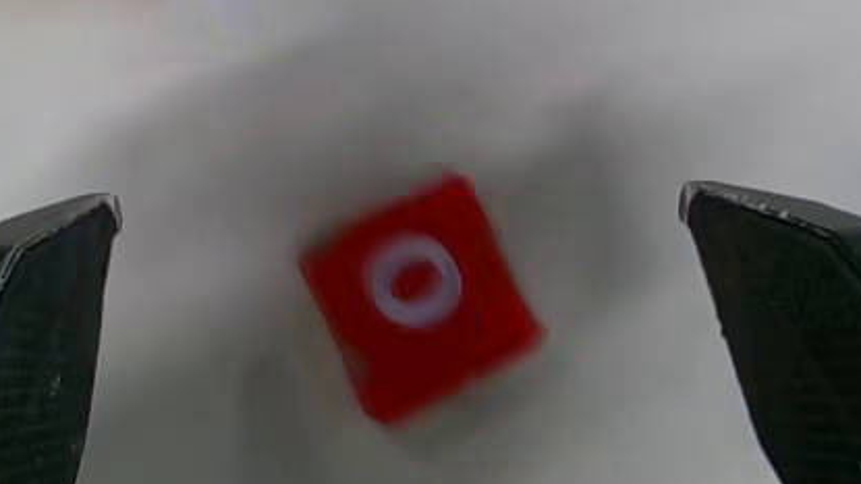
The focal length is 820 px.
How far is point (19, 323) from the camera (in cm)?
7.2
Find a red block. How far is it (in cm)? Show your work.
Location: (413, 287)
Opposite edges: (376, 212), (461, 388)
Size in the image = sqrt((461 - 376)^2 + (388 - 212)^2) = 195 px
True size ≈ 3.1 cm
Distance = focal length * true size / size in the image = 820 * 3.1 / 195 = 13.0 cm
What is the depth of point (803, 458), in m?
0.08
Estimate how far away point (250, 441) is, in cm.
13.6
